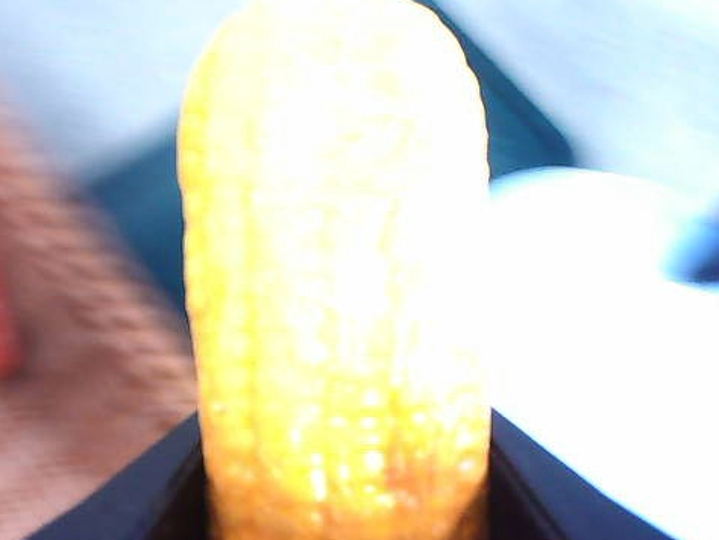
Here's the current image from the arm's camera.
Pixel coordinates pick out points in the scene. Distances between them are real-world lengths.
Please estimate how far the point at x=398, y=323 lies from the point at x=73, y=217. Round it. The distance from the point at x=398, y=323 to the point at x=73, y=217 is 8 inches.
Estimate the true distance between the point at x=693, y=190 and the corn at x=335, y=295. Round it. Taking depth into account, the point at x=693, y=190 and the corn at x=335, y=295 are 17 inches apart.
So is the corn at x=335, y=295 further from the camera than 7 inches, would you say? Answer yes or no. No
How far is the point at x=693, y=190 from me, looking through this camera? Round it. From the viewpoint of this photo, the point at x=693, y=190 is 18 inches away.
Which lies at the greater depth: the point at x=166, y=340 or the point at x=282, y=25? Comparing how far the point at x=166, y=340 and the point at x=282, y=25 are from the camera, the farther is the point at x=166, y=340.
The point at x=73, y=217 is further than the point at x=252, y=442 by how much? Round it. From the viewpoint, the point at x=73, y=217 is farther than the point at x=252, y=442 by approximately 6 inches.
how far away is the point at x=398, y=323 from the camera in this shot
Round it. The z-distance from the camera to the point at x=398, y=323 is 3 inches.
